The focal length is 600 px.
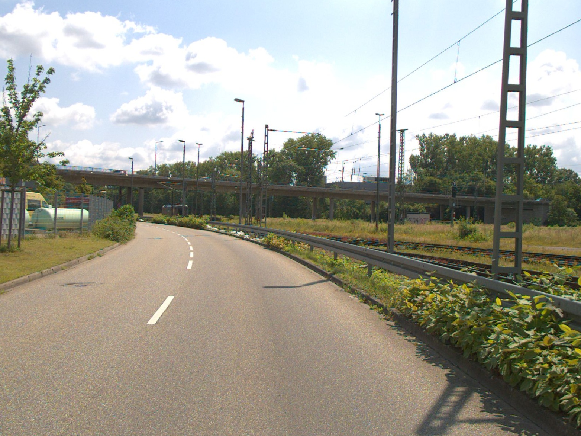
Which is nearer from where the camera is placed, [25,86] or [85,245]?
[25,86]

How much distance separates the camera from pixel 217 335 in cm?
762

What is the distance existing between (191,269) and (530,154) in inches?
428

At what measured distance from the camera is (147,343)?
7213 millimetres

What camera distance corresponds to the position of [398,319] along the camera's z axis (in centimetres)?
895

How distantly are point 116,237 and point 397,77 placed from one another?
17.0 meters

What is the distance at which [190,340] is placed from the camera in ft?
24.3

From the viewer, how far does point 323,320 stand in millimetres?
8937

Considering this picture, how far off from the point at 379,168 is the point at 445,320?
60358 mm

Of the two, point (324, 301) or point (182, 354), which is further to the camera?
point (324, 301)

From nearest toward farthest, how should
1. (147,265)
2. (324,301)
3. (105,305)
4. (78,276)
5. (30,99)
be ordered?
(105,305) < (324,301) < (78,276) < (147,265) < (30,99)

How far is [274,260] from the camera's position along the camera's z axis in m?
19.8

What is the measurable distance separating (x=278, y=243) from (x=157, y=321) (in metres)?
17.1

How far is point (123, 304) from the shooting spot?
1021 cm

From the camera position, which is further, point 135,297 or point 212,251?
point 212,251

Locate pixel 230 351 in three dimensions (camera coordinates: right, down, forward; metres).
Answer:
(-0.69, 1.45, 6.85)

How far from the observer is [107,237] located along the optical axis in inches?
1166

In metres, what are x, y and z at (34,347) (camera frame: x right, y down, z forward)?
(-3.00, 1.45, 6.93)

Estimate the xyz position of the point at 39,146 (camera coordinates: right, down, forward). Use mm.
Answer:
(-8364, -2263, 19718)

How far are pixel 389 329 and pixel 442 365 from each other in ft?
6.16

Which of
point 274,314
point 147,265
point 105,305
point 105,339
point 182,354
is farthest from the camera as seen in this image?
point 147,265

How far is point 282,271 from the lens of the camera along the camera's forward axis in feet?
53.9

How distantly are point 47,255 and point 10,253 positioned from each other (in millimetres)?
1091
